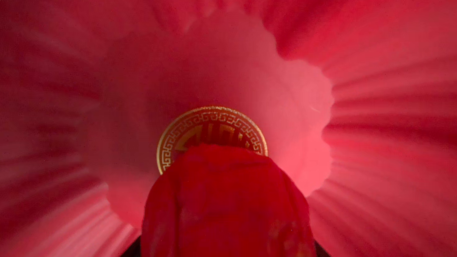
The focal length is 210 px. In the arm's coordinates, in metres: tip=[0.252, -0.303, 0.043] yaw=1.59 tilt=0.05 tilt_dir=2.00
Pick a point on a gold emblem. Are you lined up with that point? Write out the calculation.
Gold emblem: pixel (208, 125)
Where the gripper would land: (219, 189)
Gap right in the image ≈ -0.005 m
Gap up in the image ≈ 0.040 m
Image right, in the arm's axes = (cos(yaw), sin(yaw)) = (cos(1.59), sin(1.59)) = (-0.019, 1.000)
Image up, in the arm's axes = (-sin(yaw), cos(yaw)) = (-1.000, -0.019)
Move = gap right × image right + gap up × image up = -0.005 × (-0.019, 1.000) + 0.040 × (-1.000, -0.019) = (-0.040, -0.006) m
New position = tip + move = (0.252, -0.303) + (-0.040, -0.006) = (0.212, -0.309) m
Length of the move = √((-0.040)² + (-0.006)²) = 0.040 m
Lined up (within 0.02 m)? 0.040 ≥ 0.02, so no
